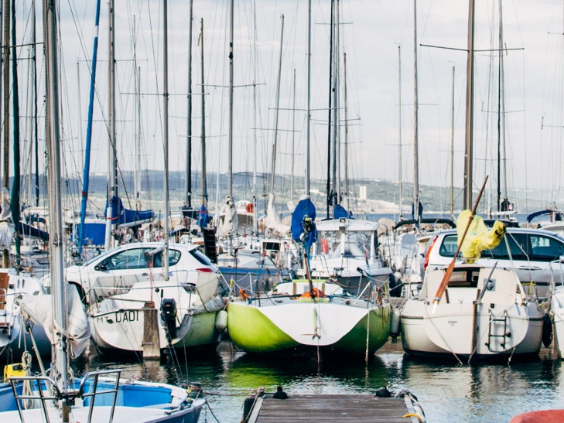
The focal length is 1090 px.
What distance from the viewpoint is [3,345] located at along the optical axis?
22.7 m

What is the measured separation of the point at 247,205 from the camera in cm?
4408

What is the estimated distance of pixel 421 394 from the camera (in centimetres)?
1972

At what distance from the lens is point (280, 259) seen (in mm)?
36007

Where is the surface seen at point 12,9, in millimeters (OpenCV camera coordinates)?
(-6445, -4834, 26657)

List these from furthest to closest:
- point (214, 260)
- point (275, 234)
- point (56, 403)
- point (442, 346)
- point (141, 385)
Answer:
1. point (275, 234)
2. point (214, 260)
3. point (442, 346)
4. point (141, 385)
5. point (56, 403)

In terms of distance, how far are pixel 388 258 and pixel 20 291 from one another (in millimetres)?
17945

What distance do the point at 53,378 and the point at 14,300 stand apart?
11.3m

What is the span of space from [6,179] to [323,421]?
627 inches

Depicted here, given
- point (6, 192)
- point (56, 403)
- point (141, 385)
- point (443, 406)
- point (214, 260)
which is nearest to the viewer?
point (56, 403)

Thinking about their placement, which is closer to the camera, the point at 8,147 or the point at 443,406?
the point at 443,406

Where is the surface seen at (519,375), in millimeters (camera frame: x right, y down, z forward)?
(4769, 3293, 21651)

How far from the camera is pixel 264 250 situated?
127 ft

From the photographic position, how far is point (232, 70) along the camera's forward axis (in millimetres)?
40528

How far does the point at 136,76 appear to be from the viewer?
5010cm

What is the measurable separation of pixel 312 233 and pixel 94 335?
8.10 meters

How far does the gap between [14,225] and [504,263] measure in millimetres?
11462

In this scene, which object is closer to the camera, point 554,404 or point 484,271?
point 554,404

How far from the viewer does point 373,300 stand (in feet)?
83.5

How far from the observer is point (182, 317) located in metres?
23.7

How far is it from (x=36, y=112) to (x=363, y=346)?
56.8 feet

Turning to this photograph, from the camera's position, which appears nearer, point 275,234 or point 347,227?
point 347,227

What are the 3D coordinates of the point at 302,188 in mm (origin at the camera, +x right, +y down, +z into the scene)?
(943, -1043, 49191)
